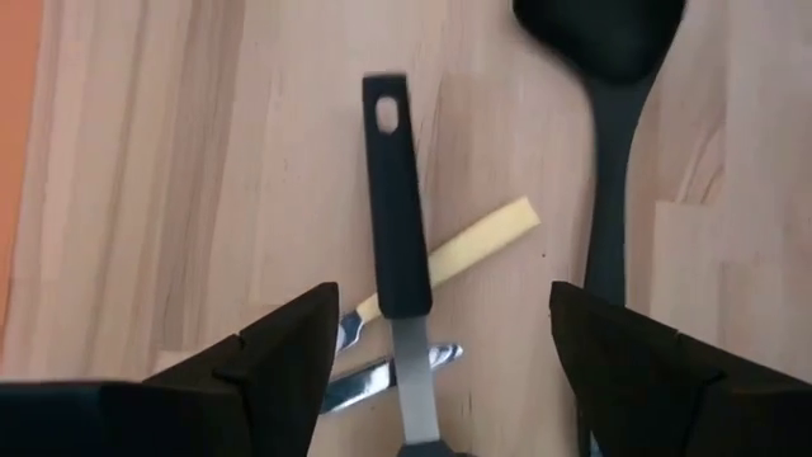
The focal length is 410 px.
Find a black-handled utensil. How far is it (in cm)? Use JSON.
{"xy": [399, 239], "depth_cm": 19.8}
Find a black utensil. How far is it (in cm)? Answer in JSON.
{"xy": [610, 36], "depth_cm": 22.1}
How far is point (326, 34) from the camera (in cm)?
22.7
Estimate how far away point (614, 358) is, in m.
0.077
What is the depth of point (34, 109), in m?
0.205
